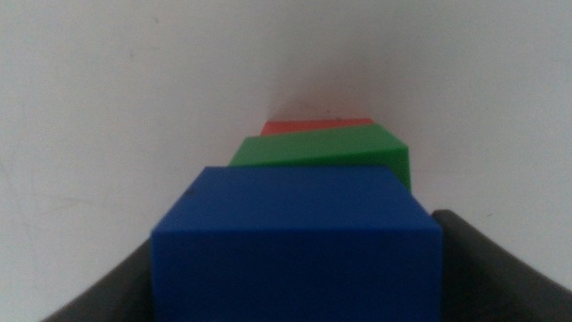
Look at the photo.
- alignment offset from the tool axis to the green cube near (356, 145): 14 mm right, 13 mm up
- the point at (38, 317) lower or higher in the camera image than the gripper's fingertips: lower
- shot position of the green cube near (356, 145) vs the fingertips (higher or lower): higher
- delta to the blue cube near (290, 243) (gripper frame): 6 mm left, 19 mm up, 23 mm back
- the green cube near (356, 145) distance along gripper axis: 40 mm
